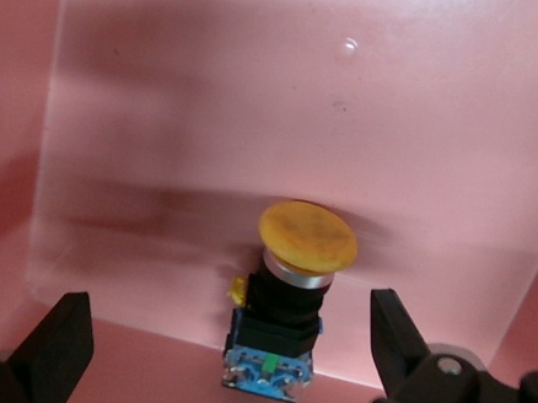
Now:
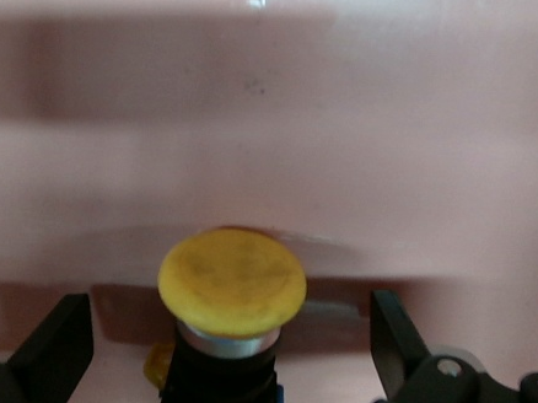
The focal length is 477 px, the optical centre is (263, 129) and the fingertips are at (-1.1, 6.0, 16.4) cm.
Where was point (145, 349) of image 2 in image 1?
[225, 280]
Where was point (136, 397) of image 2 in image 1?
[212, 316]
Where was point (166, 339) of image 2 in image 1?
[242, 275]
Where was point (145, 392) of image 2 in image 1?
[219, 313]
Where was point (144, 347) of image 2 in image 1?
[224, 278]
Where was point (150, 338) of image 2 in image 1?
[230, 272]
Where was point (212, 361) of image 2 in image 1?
[292, 288]
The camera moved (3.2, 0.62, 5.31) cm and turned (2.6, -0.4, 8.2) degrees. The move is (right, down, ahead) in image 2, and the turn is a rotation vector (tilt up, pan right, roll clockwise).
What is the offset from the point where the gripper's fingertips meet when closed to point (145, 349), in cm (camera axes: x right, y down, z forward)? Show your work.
In image 1: (225, 280)
Lens distortion: small
Without the rotation = (225, 280) rotated by (-2.6, 0.4, -8.2) degrees = (252, 308)
Disparity in x = 252 - 145 = 107 px
Pixels from centre = 252 - 263 = -11 px
Depth = (focal length * move right - pixels from centre * move ahead) / disparity = (477 * 3.2 - (-11) * 5.31) / 107 = (1526.4 - (-58.41)) / 107 = 1584.81 / 107 = 14.8 cm
Right of the camera = (x - centre x) * depth / focal length = (145 - 263) * 14.8 / 477 = -3.7 cm
Down from the camera = (y - centre y) * depth / focal length = (349 - 129) * 14.8 / 477 = 6.8 cm
Offset = (right, down, depth) - fingertips = (-3.7, 6.8, 14.8) - (-1.1, 6.0, 16.4) = (-2.6, 0.8, -1.6) cm
Between the fingers? maybe
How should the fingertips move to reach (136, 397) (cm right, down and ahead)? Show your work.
In image 1: (212, 316)
Lens distortion: small
Without the rotation = (212, 316) rotated by (-2.6, 0.4, -8.2) degrees = (244, 347)
Disparity in x = 244 - 136 = 108 px
Pixels from centre = 244 - 263 = -19 px
Depth = (focal length * move right - pixels from centre * move ahead) / disparity = (477 * 3.2 - (-19) * 5.31) / 108 = (1526.4 - (-100.89)) / 108 = 1627.29 / 108 = 15.1 cm
Right of the camera = (x - centre x) * depth / focal length = (136 - 263) * 15.1 / 477 = -4.0 cm
Down from the camera = (y - centre y) * depth / focal length = (397 - 129) * 15.1 / 477 = 8.5 cm
Offset = (right, down, depth) - fingertips = (-4.0, 8.5, 15.1) - (-1.1, 6.0, 16.4) = (-2.9, 2.5, -1.3) cm
Between the fingers? no
